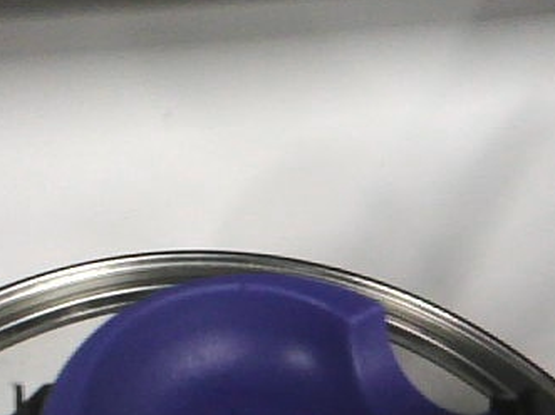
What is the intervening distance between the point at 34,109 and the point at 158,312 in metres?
0.235

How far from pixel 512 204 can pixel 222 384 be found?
34.4 centimetres

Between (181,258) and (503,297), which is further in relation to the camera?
(503,297)

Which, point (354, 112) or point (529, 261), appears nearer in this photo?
point (354, 112)

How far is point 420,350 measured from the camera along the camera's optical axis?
0.593 feet

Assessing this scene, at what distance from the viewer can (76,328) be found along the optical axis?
0.632 ft

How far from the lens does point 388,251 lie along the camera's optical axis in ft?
1.378

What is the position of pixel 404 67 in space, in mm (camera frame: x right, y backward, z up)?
(57, -372, 63)

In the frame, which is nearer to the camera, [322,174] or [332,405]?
[332,405]

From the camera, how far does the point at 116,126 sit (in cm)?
34.3

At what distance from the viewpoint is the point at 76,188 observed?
13.80 inches

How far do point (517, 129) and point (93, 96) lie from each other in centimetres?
20.6

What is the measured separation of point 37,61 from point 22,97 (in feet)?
0.053

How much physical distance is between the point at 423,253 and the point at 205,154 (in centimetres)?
13.4

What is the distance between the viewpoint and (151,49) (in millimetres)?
332

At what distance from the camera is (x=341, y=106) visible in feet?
1.218

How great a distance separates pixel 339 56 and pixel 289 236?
3.58 inches

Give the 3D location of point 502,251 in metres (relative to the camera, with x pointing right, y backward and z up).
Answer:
(0.121, -0.444, -0.024)

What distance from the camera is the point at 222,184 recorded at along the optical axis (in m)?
0.372

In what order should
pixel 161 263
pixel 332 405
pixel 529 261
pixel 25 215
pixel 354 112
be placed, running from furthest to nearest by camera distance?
pixel 529 261, pixel 354 112, pixel 25 215, pixel 161 263, pixel 332 405

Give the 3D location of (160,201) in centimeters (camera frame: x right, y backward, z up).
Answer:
(-5.2, -36.6, 0.3)

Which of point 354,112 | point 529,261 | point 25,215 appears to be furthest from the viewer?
point 529,261

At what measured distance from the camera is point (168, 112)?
34.7cm
